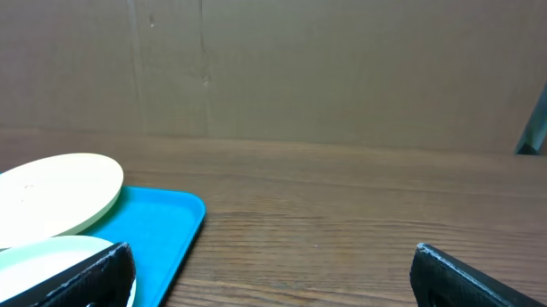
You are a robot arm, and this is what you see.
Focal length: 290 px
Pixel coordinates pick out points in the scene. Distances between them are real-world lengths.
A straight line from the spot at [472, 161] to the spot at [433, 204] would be 8.4 in long.
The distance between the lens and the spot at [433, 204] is 17.0 in.
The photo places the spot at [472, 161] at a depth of 22.4 in.
